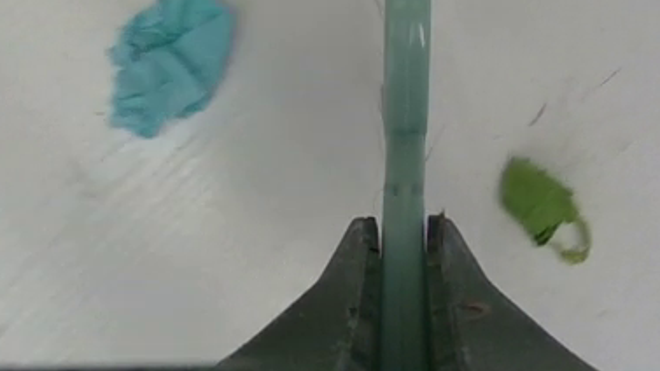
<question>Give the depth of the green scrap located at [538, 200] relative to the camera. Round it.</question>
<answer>36 cm</answer>
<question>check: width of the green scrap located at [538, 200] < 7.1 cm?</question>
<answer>Yes</answer>
